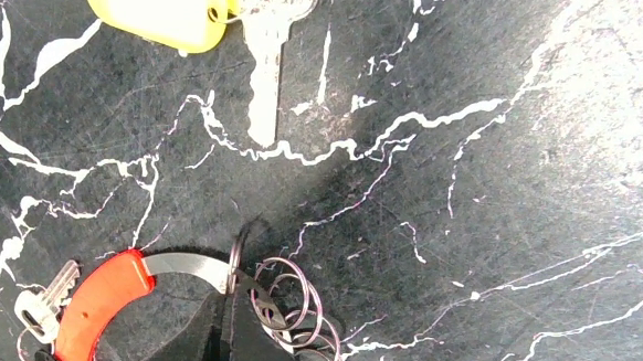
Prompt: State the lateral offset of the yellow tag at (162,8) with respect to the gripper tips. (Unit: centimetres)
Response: Around 1.4 centimetres to the left.

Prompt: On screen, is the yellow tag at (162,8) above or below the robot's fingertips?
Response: In the image, the yellow tag at (162,8) is above the robot's fingertips.

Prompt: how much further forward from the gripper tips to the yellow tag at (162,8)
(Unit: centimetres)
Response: Approximately 4.6 centimetres.

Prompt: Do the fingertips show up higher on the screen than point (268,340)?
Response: Yes.

